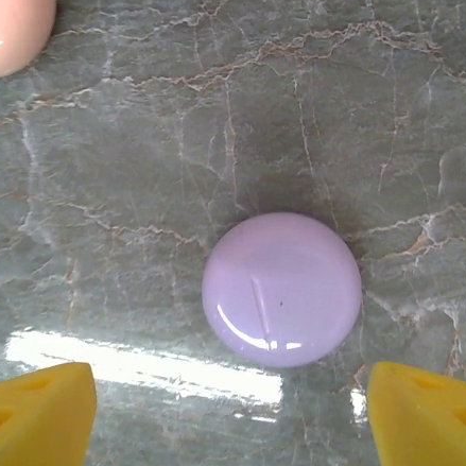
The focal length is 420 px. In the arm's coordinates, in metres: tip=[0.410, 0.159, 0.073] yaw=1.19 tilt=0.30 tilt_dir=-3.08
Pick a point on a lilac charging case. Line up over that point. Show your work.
Lilac charging case: at (281, 289)
Spot straight below the gripper: (245, 320)
Error right in the picture ≈ 0.010 m
Error up in the picture ≈ 0.010 m
Picture right, in the arm's axes = (cos(yaw), sin(yaw)) = (cos(1.19), sin(1.19)) = (0.372, 0.928)
Picture up, in the arm's axes = (-sin(yaw), cos(yaw)) = (-0.928, 0.372)
Move = error right * picture right + error up * picture up = 0.010 * (0.372, 0.928) + 0.010 * (-0.928, 0.372) = (-0.006, 0.013) m
Goal = tip + move = (0.410, 0.159) + (-0.006, 0.013) = (0.404, 0.172) m
Distance to move = sqrt((-0.006)^2 + 0.013^2) = 0.014 m
Already lined up (within 0.02 m)? 0.014 < 0.02, so yes
